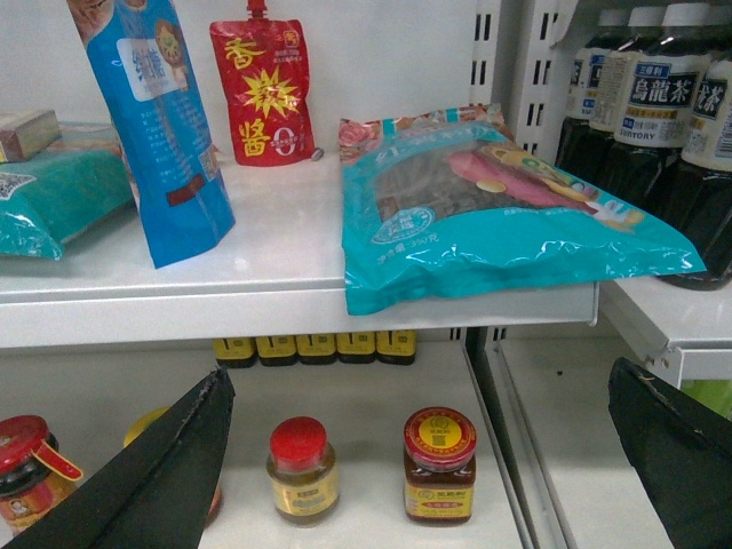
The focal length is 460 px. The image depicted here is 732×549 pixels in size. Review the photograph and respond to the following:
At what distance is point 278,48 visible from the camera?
49.3 centimetres

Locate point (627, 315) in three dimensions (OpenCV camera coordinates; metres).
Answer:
(0.204, 0.024, 0.371)

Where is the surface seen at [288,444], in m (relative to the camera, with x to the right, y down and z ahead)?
(-0.082, 0.151, 0.438)

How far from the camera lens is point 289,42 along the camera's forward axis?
49.5cm

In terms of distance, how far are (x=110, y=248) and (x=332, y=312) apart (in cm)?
18.4

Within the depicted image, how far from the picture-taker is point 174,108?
313 millimetres

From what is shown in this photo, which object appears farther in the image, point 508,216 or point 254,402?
point 254,402

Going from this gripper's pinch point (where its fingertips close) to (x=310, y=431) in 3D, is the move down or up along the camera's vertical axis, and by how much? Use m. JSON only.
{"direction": "down", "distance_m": 0.121}

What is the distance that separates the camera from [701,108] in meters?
0.350

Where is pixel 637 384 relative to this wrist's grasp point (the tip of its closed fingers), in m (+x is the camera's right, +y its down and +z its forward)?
(0.043, -0.003, -0.010)

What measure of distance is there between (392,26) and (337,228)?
303 mm

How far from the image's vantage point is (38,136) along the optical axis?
37.2cm

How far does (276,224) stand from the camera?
383mm

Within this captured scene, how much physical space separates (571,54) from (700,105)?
0.787 ft

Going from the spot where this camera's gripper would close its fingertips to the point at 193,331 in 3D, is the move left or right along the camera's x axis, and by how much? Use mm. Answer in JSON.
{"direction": "left", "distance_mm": 125}

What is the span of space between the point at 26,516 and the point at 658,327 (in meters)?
0.565

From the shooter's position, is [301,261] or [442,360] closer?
[301,261]

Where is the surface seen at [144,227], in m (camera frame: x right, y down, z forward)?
(-0.151, -0.039, 0.299)

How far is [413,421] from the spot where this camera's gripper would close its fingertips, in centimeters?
38.0

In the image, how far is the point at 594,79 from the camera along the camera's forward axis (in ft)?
1.651

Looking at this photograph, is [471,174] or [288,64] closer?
[471,174]

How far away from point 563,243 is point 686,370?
0.155 meters

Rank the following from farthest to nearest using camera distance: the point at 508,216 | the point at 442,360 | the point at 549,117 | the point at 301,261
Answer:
1. the point at 442,360
2. the point at 549,117
3. the point at 301,261
4. the point at 508,216

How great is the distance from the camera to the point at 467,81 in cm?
56.9

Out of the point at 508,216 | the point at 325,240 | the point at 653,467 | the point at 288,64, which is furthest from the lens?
the point at 288,64

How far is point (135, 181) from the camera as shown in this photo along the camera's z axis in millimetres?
284

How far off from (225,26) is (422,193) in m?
0.306
